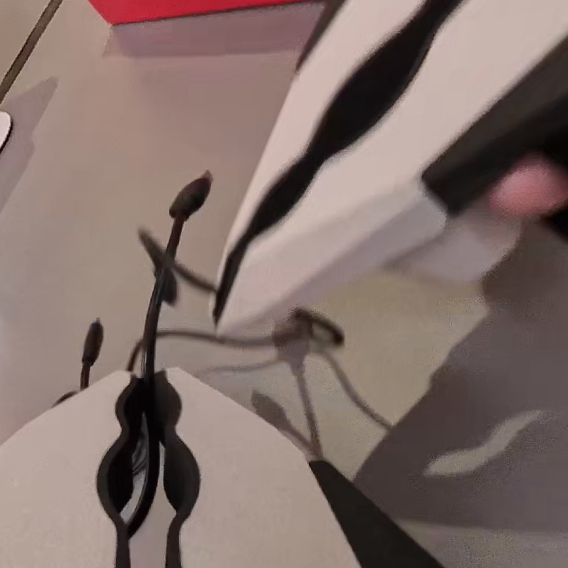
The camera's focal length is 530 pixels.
Q: Find the distance between pixel (192, 176) and the camera. In inches, please.
A: That's 13.2 inches.
Q: Find the distance between pixel (489, 156) and the camera. In inches, please.
A: That's 4.5 inches.
Q: Find the distance between pixel (51, 196) and the camera. In inches, please.
A: That's 15.5 inches.
Q: Find the distance between pixel (545, 307) and the camera. In inches, please.
A: That's 8.5 inches.
Q: Find the distance between pixel (356, 96) and the camera. In inches, please.
A: That's 5.8 inches.
Q: Based on this photo, what's the distance between pixel (489, 156) and pixel (192, 176)? In inches, please.
A: Around 9.6 inches.
